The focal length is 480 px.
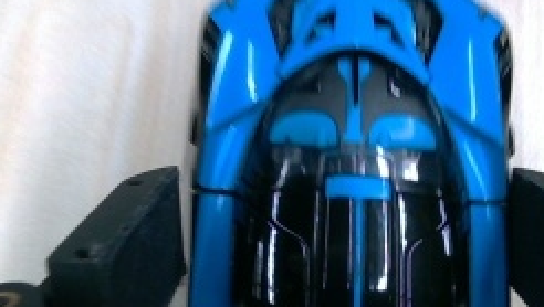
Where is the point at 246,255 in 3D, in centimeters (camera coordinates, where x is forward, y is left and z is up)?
(7.9, 0.4, -1.7)

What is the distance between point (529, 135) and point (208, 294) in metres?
0.089

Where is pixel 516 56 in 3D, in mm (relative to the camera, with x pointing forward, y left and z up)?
(122, -64, 25)

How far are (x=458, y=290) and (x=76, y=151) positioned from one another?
0.320 feet

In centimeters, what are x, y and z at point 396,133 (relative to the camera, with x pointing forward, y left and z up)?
(8.0, -2.1, 0.3)

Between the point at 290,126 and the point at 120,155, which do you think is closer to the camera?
the point at 290,126

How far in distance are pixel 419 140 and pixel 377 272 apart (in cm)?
2.4

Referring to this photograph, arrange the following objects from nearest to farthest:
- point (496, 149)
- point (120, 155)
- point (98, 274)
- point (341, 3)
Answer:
1. point (98, 274)
2. point (496, 149)
3. point (341, 3)
4. point (120, 155)

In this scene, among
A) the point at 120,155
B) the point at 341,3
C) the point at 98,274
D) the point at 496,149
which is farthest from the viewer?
the point at 120,155

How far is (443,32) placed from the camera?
101 mm

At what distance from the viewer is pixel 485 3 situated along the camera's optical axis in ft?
0.413

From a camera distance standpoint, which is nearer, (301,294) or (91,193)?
(301,294)

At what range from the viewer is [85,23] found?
13.4 centimetres

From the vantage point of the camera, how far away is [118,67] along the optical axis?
0.427 feet

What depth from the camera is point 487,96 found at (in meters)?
0.091

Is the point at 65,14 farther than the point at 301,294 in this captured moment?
Yes

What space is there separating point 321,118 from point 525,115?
0.218 ft

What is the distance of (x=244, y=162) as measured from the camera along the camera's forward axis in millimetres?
84

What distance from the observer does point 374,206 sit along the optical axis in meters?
0.073

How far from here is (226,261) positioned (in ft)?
0.263

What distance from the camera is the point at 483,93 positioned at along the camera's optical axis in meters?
0.092

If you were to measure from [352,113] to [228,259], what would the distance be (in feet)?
0.106
